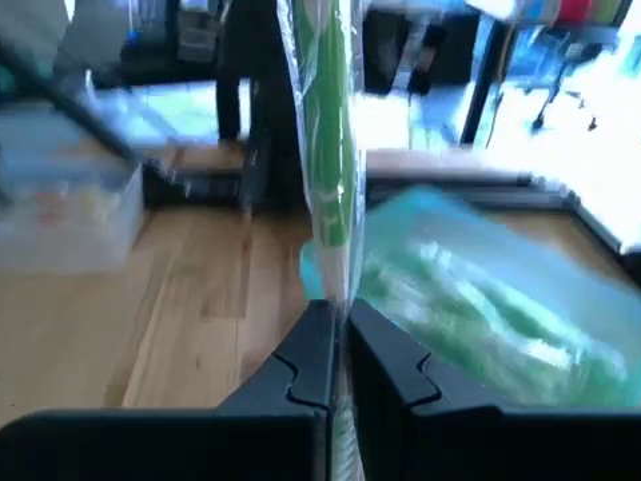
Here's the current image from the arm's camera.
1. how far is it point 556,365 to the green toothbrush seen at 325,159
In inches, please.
12.3 inches
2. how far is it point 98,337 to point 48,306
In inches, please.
2.7 inches
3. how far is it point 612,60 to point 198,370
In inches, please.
162.0 inches
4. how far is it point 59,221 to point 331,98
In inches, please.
15.2 inches
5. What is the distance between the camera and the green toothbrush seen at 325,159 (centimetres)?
9.7 centimetres
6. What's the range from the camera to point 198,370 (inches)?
13.8 inches
